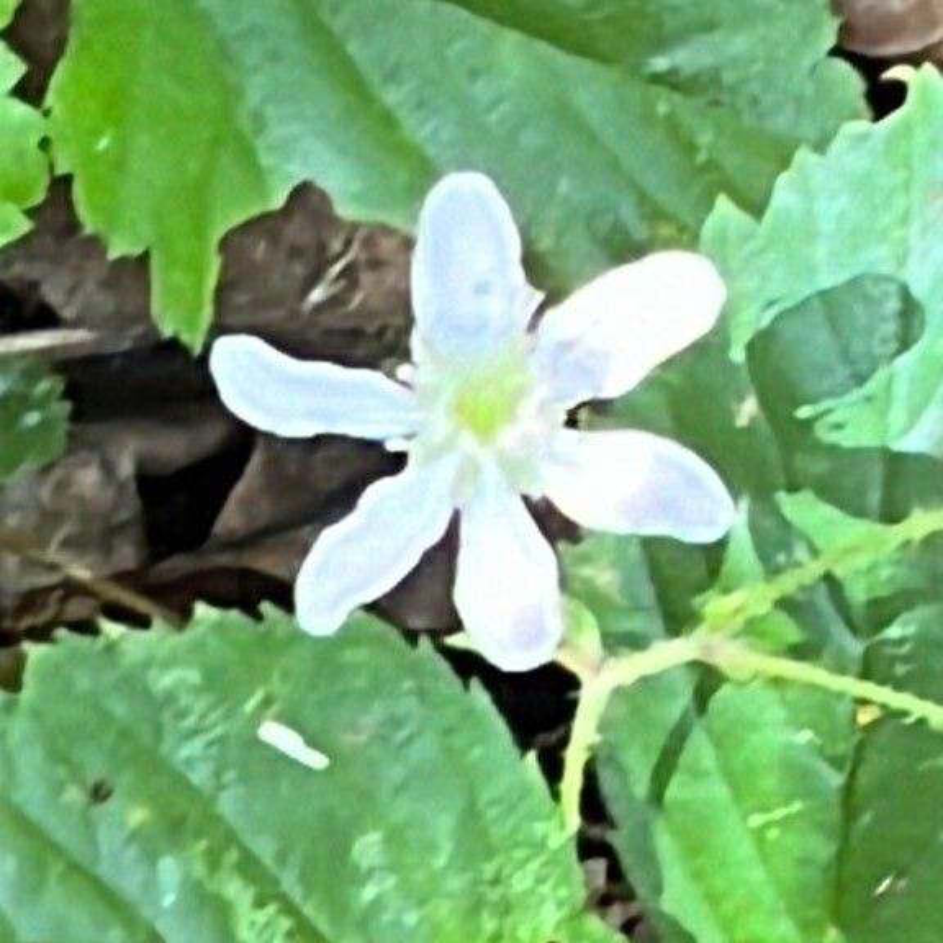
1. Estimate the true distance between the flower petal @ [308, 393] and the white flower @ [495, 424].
Roughly 0.010 m.
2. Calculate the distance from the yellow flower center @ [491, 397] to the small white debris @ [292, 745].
Roughly 0.020 m.
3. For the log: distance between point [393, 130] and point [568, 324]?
Roughly 0.016 m.
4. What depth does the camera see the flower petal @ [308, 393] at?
Roughly 0.168 m.
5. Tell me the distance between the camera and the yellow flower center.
Roughly 0.171 m.
